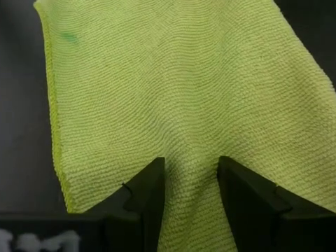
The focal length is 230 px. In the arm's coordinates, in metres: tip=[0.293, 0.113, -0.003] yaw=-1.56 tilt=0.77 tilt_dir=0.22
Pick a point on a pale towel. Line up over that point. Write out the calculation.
Pale towel: pixel (189, 196)
Spot straight below the gripper: (191, 164)
Gap right in the picture ≈ -0.001 m
Gap up in the picture ≈ -0.014 m
Picture right, in the arm's axes = (cos(yaw), sin(yaw)) = (cos(-1.56), sin(-1.56)) = (0.011, -1.000)
Picture up, in the arm's axes = (-sin(yaw), cos(yaw)) = (1.000, 0.011)
Move = gap right × picture right + gap up × picture up = -0.001 × (0.011, -1.000) + (-0.014) × (1.000, 0.011) = (-0.014, 0.001) m
New position = tip + move = (0.293, 0.113) + (-0.014, 0.001) = (0.279, 0.114) m
Distance to move = √((-0.014)² + 0.001²) = 0.014 m
Lined up to begin with (within 0.02 m)? 0.014 < 0.02, so yes
